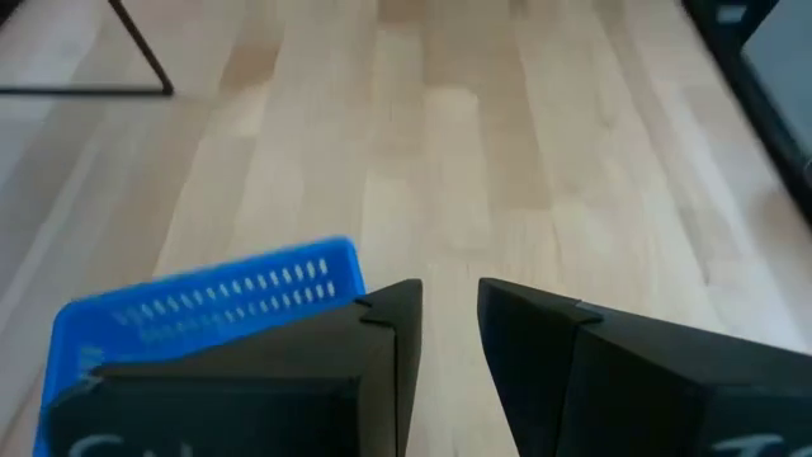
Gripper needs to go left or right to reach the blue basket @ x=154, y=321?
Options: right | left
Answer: left
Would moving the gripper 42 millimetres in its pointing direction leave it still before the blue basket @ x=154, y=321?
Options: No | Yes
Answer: Yes
